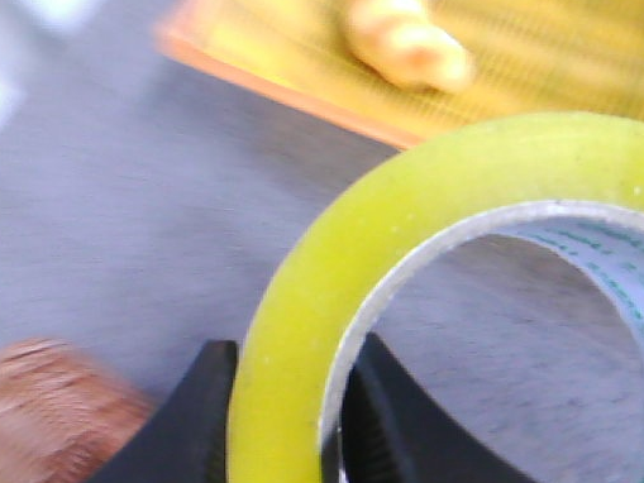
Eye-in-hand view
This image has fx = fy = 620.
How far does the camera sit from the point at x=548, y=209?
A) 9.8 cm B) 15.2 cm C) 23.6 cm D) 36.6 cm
A) 9.8 cm

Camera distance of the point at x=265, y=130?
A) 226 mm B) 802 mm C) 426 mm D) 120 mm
C) 426 mm

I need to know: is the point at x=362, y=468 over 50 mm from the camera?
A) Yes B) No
A) Yes

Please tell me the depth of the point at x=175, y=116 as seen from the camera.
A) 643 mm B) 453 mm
B) 453 mm

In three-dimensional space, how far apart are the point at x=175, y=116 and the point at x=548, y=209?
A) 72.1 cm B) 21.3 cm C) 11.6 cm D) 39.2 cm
D) 39.2 cm

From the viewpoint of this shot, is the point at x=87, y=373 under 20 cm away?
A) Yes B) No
B) No

